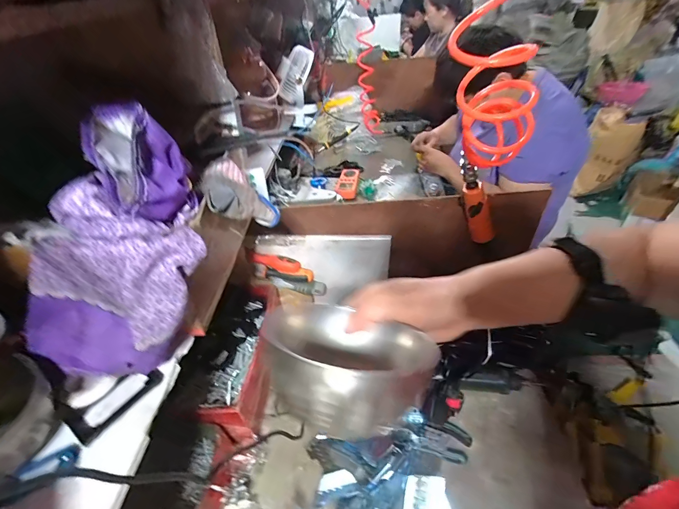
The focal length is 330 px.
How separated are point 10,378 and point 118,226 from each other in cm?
16.4

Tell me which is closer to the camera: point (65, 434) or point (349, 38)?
point (65, 434)

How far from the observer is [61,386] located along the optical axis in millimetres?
310

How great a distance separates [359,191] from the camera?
110.3cm

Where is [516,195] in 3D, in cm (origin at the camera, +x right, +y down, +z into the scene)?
(30.7, -10.2, 57.5)

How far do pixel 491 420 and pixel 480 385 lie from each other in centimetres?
5.6

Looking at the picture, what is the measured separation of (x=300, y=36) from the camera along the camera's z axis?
1092 mm

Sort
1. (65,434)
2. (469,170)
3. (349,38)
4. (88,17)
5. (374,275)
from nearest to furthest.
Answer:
(65,434) < (88,17) < (469,170) < (374,275) < (349,38)

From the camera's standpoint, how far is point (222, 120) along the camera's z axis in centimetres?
46.7

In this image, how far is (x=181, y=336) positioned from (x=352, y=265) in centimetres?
36.0

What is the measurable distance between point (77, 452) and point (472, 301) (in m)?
0.359

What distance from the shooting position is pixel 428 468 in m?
0.493

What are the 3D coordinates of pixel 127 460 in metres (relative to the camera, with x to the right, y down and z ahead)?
(-0.179, 0.175, 0.281)

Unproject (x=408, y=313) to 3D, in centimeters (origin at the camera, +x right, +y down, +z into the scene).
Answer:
(5.4, 4.6, 25.8)

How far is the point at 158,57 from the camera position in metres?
0.390

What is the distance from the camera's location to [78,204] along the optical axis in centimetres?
28.2

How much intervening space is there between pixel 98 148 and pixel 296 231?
1.174 ft

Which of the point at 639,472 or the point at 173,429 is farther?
the point at 639,472

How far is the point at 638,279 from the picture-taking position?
0.292 m

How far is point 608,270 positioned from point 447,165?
828 millimetres

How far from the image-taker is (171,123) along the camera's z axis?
1.430ft

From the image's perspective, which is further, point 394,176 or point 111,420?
point 394,176

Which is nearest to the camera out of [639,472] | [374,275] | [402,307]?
[402,307]
